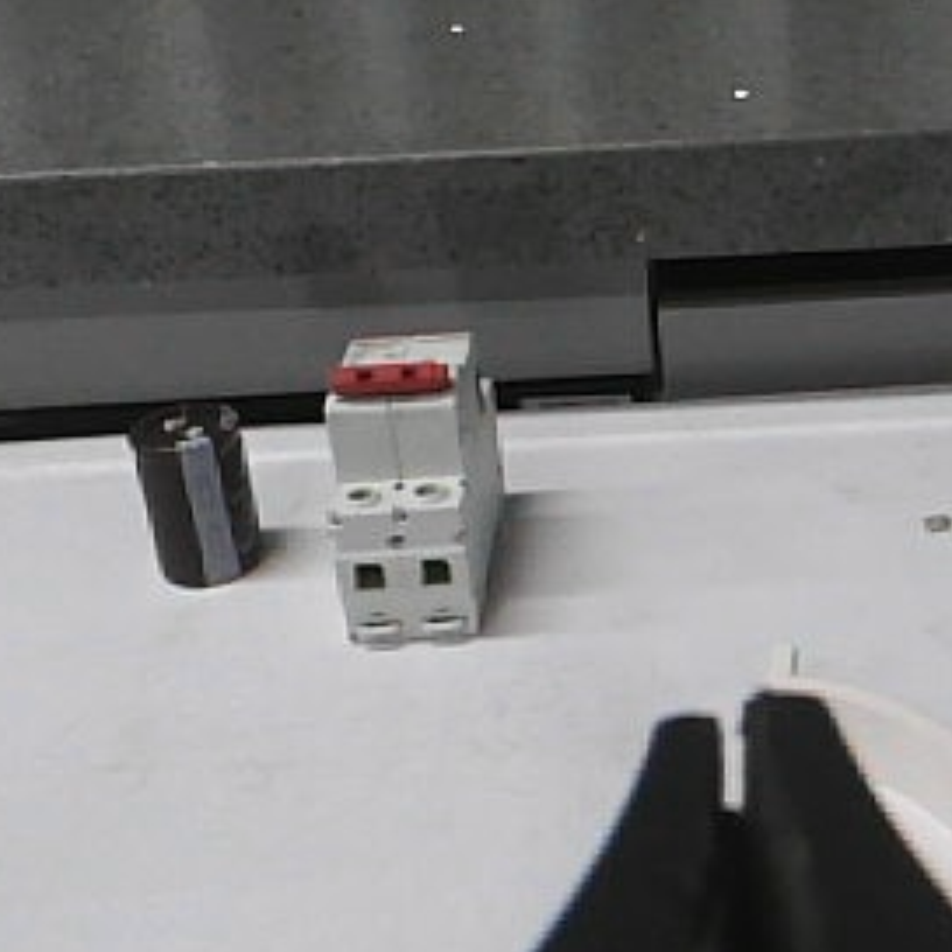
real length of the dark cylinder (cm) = 5.1
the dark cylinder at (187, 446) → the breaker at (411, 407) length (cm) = 7.1
